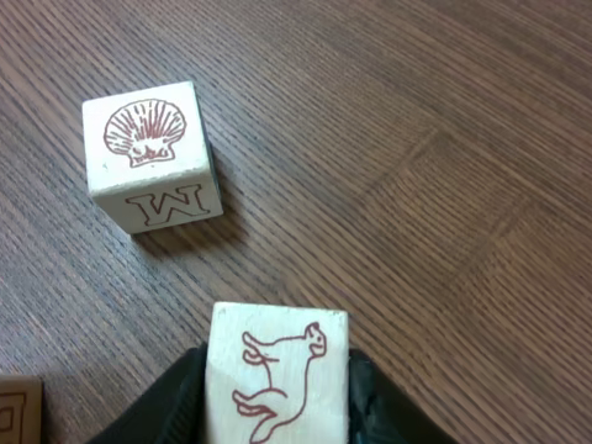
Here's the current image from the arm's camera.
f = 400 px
Query: Compute the depth of the point at [398, 151] in camera coordinates. (in metres) Round it.
Result: approximately 0.14m
Query: What's the camera's distance to the point at [484, 418]? (in metres) Round it.
Result: approximately 0.11m
Query: Roughly how far is the point at [398, 151] from the point at [484, 347] in the actual scene? (in metres) Round it.
Result: approximately 0.07m
Query: Measure the straight-line distance from the point at [564, 366] to the point at [544, 24]. (in metres) Round it.
Result: approximately 0.13m
